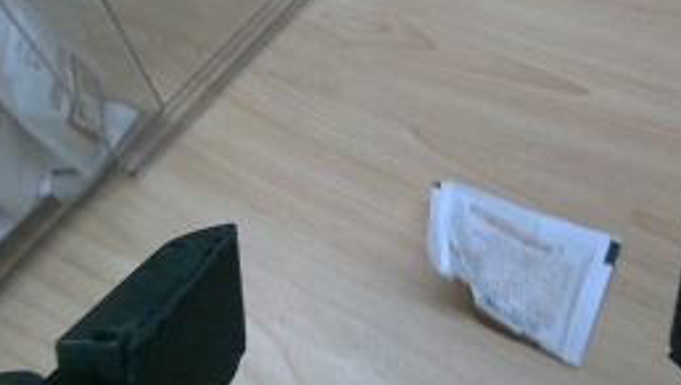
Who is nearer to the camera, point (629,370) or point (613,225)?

Point (629,370)

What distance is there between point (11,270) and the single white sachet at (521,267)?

Approximately 18.3 cm

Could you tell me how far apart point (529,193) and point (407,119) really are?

Approximately 6.0 cm

